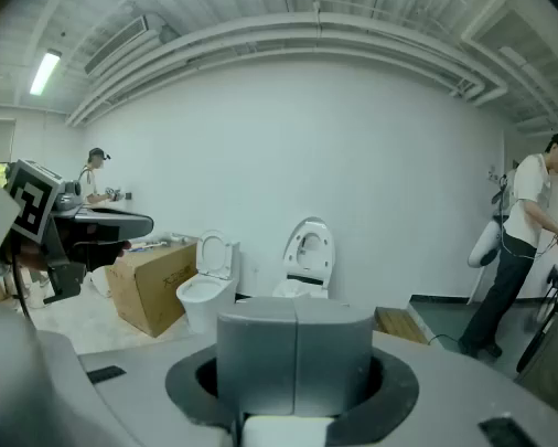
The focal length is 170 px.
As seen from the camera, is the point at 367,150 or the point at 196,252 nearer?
the point at 367,150

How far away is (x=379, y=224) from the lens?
1.348m

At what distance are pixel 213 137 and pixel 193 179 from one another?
47.8 centimetres

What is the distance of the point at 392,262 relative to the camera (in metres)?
1.352

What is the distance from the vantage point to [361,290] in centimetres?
144.5

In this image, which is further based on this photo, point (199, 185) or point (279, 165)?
point (199, 185)

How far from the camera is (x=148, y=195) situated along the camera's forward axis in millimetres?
1902

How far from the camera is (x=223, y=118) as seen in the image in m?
1.554

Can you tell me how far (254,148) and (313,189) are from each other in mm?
673

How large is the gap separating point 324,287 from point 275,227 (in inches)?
27.49

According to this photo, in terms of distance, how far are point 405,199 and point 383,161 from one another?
392 millimetres

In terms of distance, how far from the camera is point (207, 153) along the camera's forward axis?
1.633 meters

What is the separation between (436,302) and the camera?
123.7 centimetres

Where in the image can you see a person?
(526,252)

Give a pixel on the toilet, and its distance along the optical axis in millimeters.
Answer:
[307,258], 1404 millimeters

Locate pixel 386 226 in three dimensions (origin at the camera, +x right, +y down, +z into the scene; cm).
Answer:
(96.7, 1.2, 133.7)

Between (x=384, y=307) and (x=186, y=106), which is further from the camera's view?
(x=186, y=106)

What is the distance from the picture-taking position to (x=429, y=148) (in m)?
1.156

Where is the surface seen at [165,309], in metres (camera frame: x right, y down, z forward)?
(-1.003, 0.717, 1.207)
